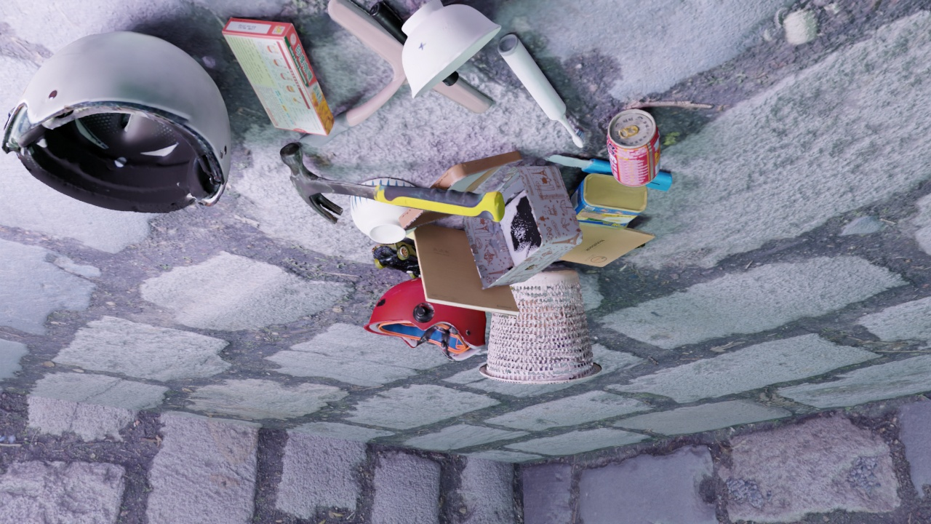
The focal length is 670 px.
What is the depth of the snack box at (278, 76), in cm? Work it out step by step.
Opposite edges: (253, 19), (318, 135)
True size across the view ≈ 15.4 cm
Size in pixels = √((318 - 253)² + (135 - 19)²) = 133 px
Depth = focal length × true size / size in pixels = 670 × 15.4 / 133 = 77.6 cm
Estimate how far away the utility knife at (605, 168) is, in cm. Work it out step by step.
Opposite edges: (546, 159), (672, 182)
True size across the view ≈ 18.8 cm
Size in pixels = √((672 - 546)² + (182 - 159)²) = 128 px
Depth = focal length × true size / size in pixels = 670 × 18.8 / 128 = 98.4 cm
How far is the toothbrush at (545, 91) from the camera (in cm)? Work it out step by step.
Opposite edges: (502, 36), (581, 147)
True size across the view ≈ 16.8 cm
Size in pixels = √((581 - 502)² + (147 - 36)²) = 136 px
Depth = focal length × true size / size in pixels = 670 × 16.8 / 136 = 82.8 cm
